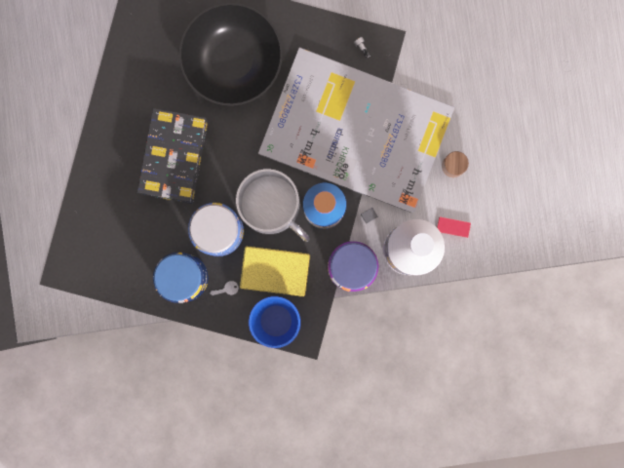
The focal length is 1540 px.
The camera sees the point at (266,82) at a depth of 227 centimetres.
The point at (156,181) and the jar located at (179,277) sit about 15 centimetres from each other.
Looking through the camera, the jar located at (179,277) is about 218 centimetres away.
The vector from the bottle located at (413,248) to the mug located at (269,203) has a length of 36 centimetres.
